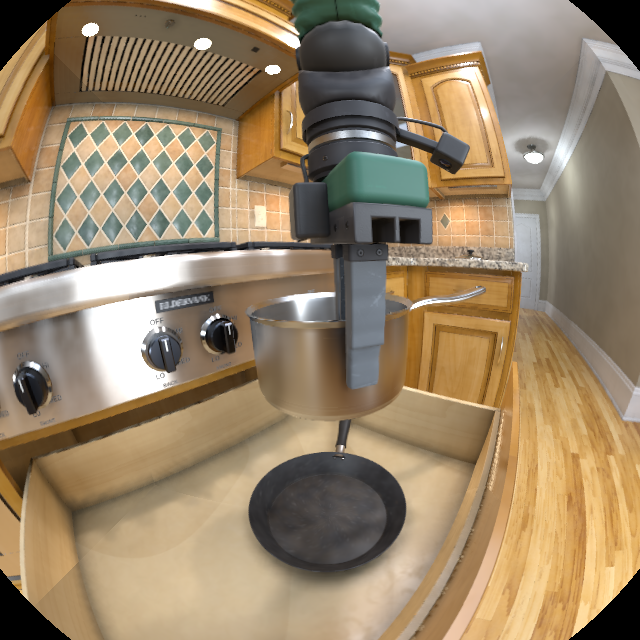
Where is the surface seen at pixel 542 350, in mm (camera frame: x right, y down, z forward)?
(2543, 349, 1957)

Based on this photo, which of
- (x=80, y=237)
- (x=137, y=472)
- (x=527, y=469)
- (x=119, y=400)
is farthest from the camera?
(x=527, y=469)

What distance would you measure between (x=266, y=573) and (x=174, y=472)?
332mm

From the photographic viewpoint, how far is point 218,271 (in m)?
0.334

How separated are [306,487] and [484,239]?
1658 millimetres

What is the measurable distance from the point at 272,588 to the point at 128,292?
1.558 ft

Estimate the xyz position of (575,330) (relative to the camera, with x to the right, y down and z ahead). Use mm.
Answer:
(3310, 136, 1914)

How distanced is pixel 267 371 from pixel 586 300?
11.454ft

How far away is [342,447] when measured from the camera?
49.3 centimetres

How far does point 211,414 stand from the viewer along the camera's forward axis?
509 mm

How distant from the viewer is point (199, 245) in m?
0.394

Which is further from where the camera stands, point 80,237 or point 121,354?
point 80,237

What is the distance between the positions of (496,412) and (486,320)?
67.1 cm

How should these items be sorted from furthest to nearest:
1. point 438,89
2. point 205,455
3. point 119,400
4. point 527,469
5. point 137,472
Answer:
1. point 438,89
2. point 527,469
3. point 205,455
4. point 137,472
5. point 119,400

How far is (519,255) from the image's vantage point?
13.170 feet

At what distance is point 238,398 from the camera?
565 millimetres

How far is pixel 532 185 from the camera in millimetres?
3134

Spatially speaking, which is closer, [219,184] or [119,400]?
[119,400]

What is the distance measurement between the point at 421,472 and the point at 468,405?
0.183 meters

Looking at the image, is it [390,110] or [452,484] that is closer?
[390,110]

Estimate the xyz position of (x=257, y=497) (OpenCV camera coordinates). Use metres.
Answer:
(-0.117, 0.333, 0.364)

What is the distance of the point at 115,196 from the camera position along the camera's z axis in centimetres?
61.7

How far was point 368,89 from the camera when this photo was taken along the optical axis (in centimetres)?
10.2
